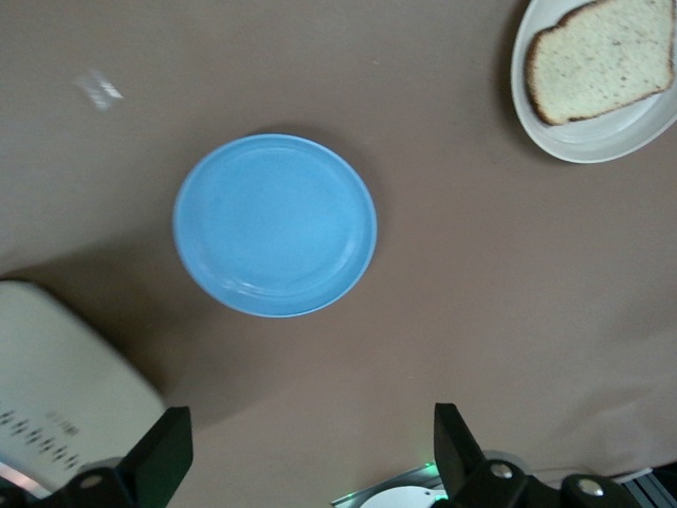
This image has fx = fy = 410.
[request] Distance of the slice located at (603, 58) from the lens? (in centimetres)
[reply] 37.6 centimeters
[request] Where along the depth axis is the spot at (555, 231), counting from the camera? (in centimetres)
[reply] 47.4 centimeters
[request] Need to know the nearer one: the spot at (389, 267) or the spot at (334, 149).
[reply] the spot at (334, 149)
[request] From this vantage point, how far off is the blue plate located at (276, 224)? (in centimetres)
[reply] 42.5 centimeters
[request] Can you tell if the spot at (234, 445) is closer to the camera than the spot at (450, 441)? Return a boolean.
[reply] false
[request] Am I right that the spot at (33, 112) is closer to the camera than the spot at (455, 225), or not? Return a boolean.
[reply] true
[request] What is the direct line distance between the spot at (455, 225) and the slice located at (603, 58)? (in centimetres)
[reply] 20.5 centimeters
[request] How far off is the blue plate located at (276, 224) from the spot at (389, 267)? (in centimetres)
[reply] 13.8 centimeters
